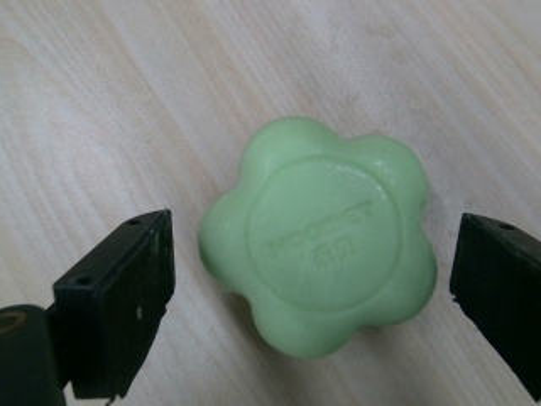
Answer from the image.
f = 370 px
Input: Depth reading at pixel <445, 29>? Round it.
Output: 5 in.
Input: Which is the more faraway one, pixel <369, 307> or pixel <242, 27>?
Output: Pixel <242, 27>.
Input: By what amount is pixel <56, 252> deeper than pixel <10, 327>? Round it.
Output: 3 in.
